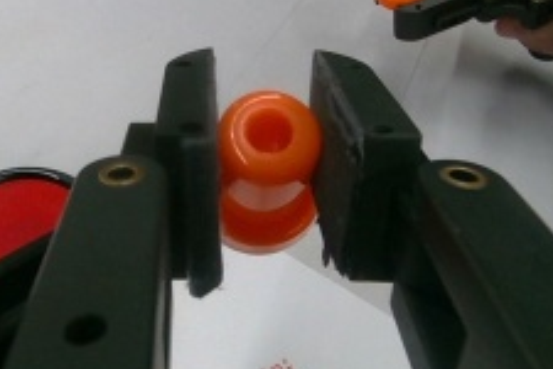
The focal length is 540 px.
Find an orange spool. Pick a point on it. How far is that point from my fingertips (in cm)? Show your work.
Where the fingertips would meet: pixel (249, 124), depth ≈ 10.8 cm
Orange spool: pixel (266, 126), depth ≈ 9.8 cm
Forward = object depth − fingertip depth = 9.8 − 10.8 = -1.0 cm
Right of the fingertips ≈ 0.3 cm
Down from the fingertips ≈ 0.1 cm
Straight-line distance = √(forward² + right² + down²) = √((-1.0)² + 0.3² + 0.1²) = 1.0 cm
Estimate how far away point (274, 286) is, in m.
0.231
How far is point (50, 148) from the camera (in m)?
0.255
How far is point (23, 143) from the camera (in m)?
0.254
